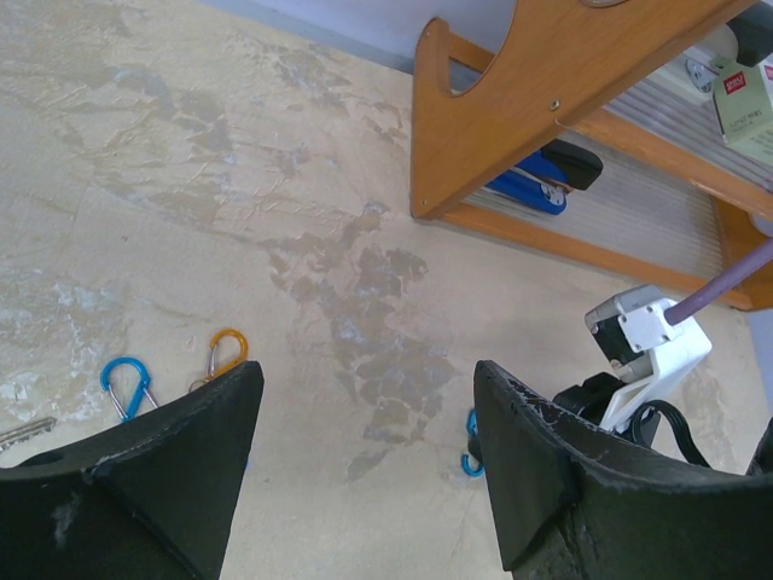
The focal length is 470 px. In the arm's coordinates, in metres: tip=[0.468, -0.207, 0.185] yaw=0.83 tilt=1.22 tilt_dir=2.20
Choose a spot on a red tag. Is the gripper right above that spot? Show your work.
Red tag: at (737, 81)
Where the gripper would land: (249, 414)
Error right in the image ~ 0.284 m
Error up in the image ~ 0.230 m
Image right, in the arm's axes = (cos(yaw), sin(yaw)) = (cos(0.83), sin(0.83)) = (0.675, 0.738)
Image up, in the arm's axes = (-sin(yaw), cos(yaw)) = (-0.738, 0.675)
Move = error right * image right + error up * image up = 0.284 * (0.675, 0.738) + 0.230 * (-0.738, 0.675) = (0.022, 0.365) m
New position = tip + move = (0.468, -0.207) + (0.022, 0.365) = (0.490, 0.158) m
Length of the move = sqrt(0.022**2 + 0.365**2) = 0.366 m
Lined up (within 0.02 m)? 0.366 >= 0.02, so no
